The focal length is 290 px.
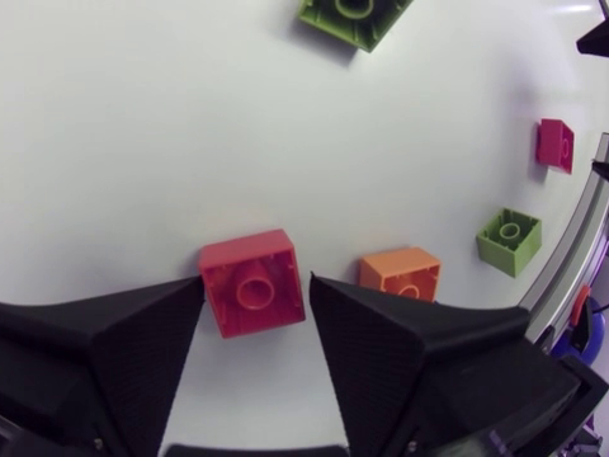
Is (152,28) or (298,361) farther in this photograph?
(298,361)

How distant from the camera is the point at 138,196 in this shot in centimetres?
9.6

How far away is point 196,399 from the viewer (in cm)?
13.4

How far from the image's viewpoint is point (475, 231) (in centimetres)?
14.7

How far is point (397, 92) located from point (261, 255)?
8.9 cm

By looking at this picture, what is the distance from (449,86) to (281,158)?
3.67 inches

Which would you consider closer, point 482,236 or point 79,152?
point 79,152

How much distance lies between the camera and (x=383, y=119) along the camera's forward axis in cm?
11.3

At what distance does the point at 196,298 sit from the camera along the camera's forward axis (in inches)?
3.81

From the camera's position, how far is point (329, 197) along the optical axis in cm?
11.7

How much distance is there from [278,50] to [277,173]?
0.05m

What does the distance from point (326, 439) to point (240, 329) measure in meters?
0.15

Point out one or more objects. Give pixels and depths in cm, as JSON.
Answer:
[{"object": "red brick", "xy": [253, 282], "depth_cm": 10.0}]

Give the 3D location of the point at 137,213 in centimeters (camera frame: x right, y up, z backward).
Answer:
(-6.4, 0.5, -9.8)

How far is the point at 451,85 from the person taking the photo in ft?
0.39

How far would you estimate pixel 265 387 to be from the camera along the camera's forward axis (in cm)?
14.2

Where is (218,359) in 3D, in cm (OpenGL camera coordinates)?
(-4.0, -6.6, -12.8)

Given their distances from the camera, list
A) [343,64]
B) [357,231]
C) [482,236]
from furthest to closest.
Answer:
[482,236] > [357,231] > [343,64]
